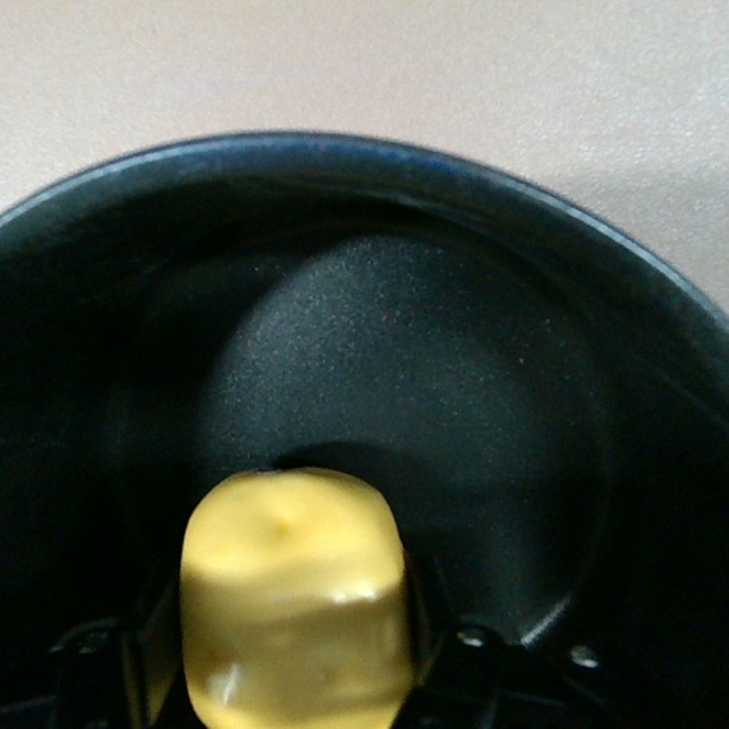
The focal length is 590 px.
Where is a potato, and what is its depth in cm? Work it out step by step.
Pixel: (292, 608)
Edges: (179, 599), (407, 599)
Apparent size = 407 - 179 = 228 px
True size ~ 5.4 cm
Depth = focal length * true size / apparent size = 590 * 5.4 / 228 = 14.0 cm
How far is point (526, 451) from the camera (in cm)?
16.3
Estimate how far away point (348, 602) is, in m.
0.13
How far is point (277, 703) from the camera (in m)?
0.13
